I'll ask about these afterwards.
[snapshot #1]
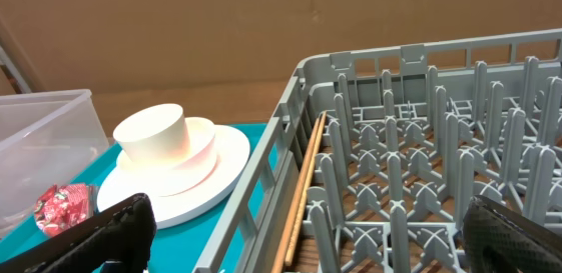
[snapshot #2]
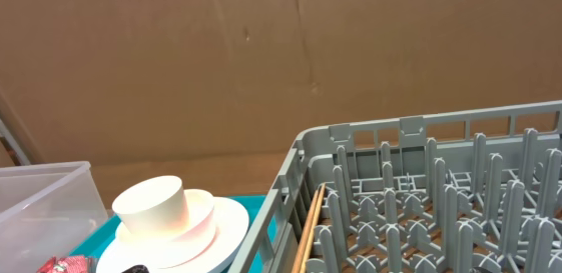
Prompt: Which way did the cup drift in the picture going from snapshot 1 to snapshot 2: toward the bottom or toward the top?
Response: toward the bottom

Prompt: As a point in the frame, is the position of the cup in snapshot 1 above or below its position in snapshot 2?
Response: above

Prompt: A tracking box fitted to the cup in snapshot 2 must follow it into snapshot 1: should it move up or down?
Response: up

